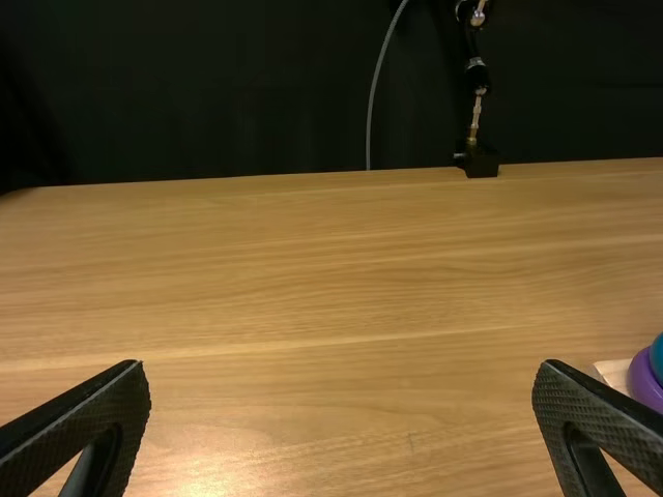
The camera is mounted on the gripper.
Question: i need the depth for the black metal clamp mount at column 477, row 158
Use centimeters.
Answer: Roughly 57.8 centimetres.

